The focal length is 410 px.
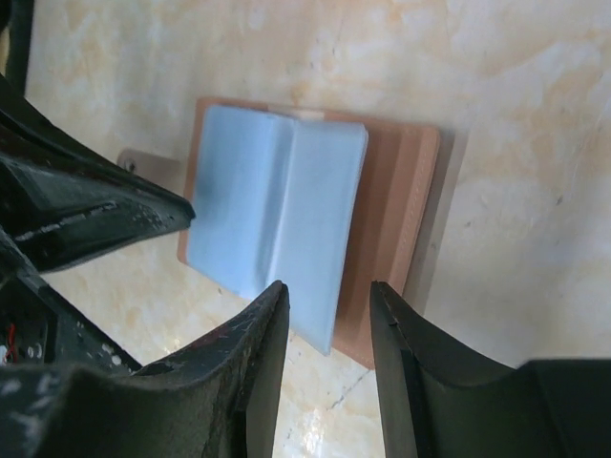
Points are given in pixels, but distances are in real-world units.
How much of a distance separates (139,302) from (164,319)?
0.105 ft

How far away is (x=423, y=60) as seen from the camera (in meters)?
0.17

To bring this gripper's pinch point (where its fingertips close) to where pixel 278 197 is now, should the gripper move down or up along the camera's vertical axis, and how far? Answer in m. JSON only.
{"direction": "up", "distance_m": 0.037}

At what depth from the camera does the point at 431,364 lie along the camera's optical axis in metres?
0.07

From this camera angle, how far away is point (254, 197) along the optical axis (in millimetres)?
218

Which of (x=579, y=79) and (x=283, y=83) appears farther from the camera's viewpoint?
(x=283, y=83)

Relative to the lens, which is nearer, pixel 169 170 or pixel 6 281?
pixel 6 281

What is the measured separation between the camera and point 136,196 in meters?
0.21

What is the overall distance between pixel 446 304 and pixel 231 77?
0.17 m

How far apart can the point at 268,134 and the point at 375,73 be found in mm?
60

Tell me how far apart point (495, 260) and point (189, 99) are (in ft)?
0.68

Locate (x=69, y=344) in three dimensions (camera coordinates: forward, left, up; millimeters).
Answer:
(380, 208, -102)

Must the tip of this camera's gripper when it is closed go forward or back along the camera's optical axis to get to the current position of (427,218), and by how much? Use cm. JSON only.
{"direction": "forward", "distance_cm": 2.3}

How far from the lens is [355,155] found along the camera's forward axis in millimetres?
164

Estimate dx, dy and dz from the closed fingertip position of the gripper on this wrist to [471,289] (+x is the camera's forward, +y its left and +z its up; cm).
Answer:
(1.2, -5.7, -0.3)

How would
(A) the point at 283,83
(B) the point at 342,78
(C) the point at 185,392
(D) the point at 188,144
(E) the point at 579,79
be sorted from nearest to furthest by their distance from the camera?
(C) the point at 185,392 < (E) the point at 579,79 < (B) the point at 342,78 < (A) the point at 283,83 < (D) the point at 188,144

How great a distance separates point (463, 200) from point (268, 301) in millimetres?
91

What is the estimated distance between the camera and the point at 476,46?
0.513ft

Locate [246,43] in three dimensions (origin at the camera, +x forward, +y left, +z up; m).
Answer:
(0.235, 0.033, 0.104)

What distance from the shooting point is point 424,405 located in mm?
61

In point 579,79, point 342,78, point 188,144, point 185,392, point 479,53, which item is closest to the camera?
point 185,392

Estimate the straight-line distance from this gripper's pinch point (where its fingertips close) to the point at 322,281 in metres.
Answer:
0.03

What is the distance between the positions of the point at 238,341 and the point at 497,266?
0.11m

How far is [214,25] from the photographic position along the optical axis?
25.2 centimetres

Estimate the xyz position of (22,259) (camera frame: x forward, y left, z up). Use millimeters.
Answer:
(213, 138, -15)

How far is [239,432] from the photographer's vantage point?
7.3cm
